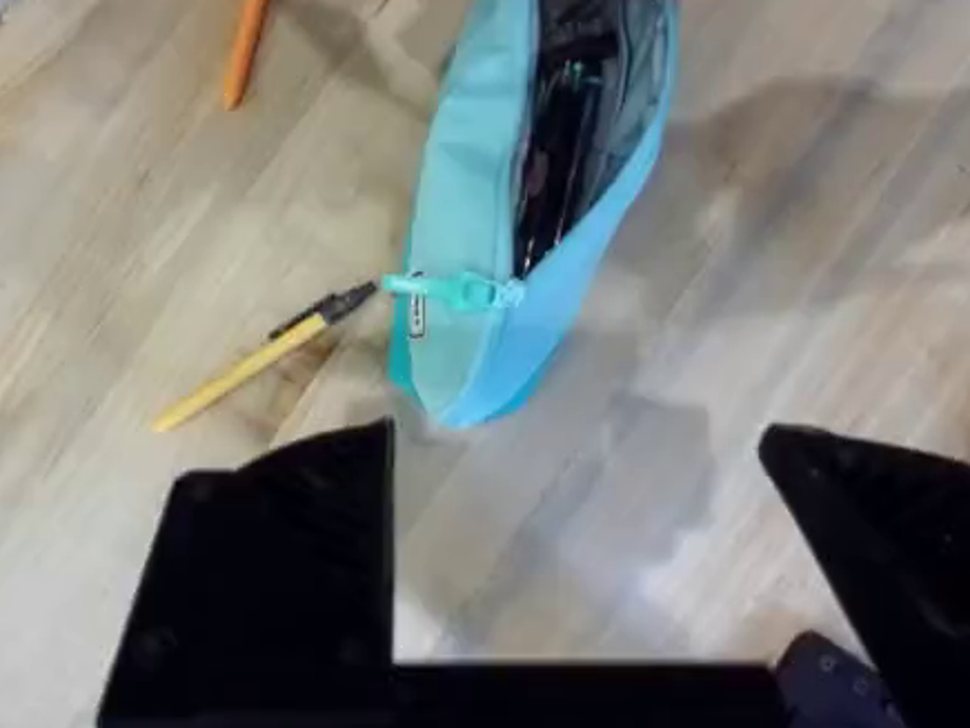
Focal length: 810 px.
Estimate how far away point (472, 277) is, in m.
0.36
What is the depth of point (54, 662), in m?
0.45
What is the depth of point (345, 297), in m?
0.44
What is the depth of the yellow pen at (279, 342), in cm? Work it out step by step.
Physical size ~ 14.2 cm
Endpoints: (154, 425), (370, 283)
Apparent size = sqrt((370 - 154)**2 + (425 - 283)**2) = 258 px
Depth = focal length * physical size / apparent size = 810 * 14.2 / 258 = 44.6 cm
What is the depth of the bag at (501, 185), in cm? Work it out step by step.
Physical size ~ 9.9 cm
Endpoints: (422, 161), (620, 222)
Apparent size = sqrt((620 - 422)**2 + (222 - 161)**2) = 207 px
Depth = focal length * physical size / apparent size = 810 * 9.9 / 207 = 38.7 cm
